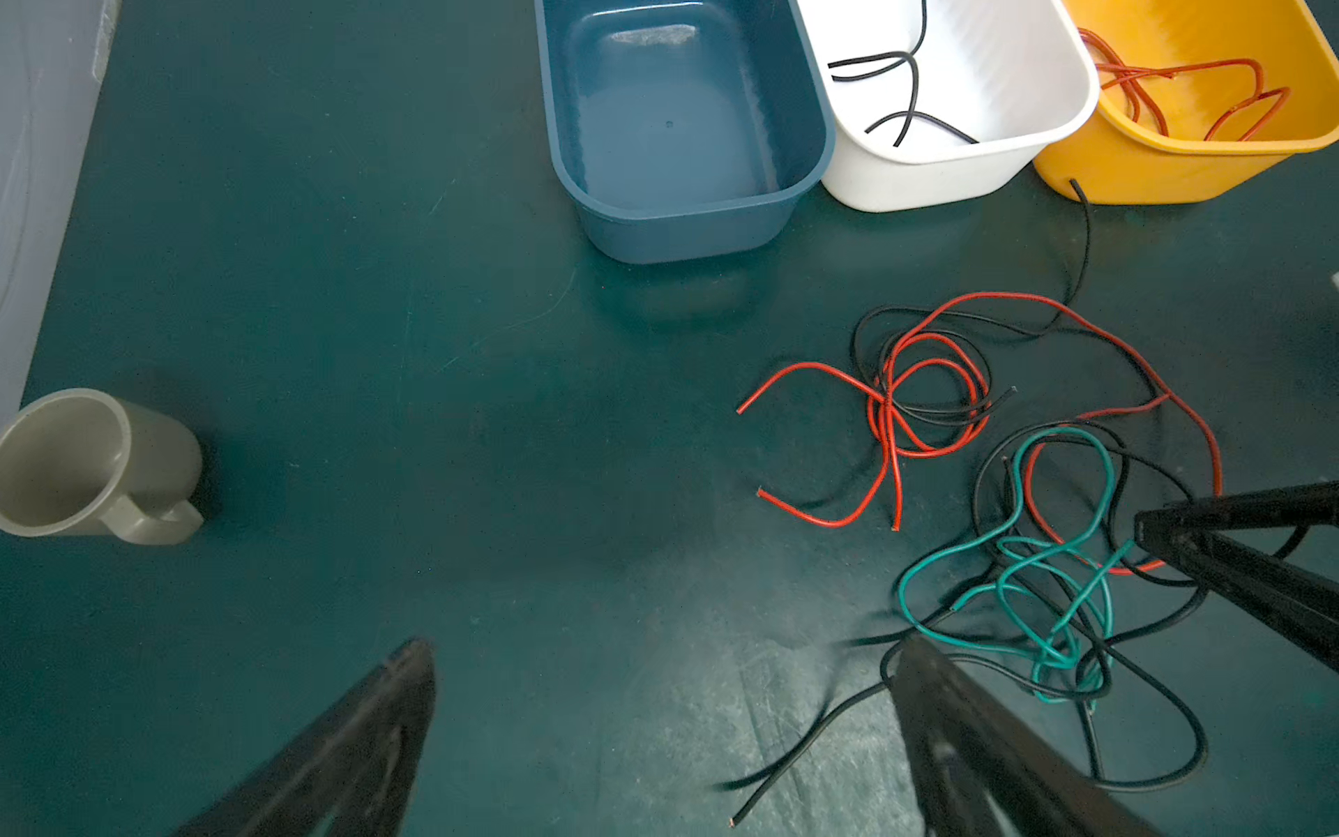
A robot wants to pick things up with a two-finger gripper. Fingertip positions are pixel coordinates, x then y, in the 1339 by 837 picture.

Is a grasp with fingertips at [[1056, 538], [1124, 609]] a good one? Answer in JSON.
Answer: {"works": true}

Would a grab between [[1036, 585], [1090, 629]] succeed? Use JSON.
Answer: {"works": true}

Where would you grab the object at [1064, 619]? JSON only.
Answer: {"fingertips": [[1058, 552], [1107, 602]]}

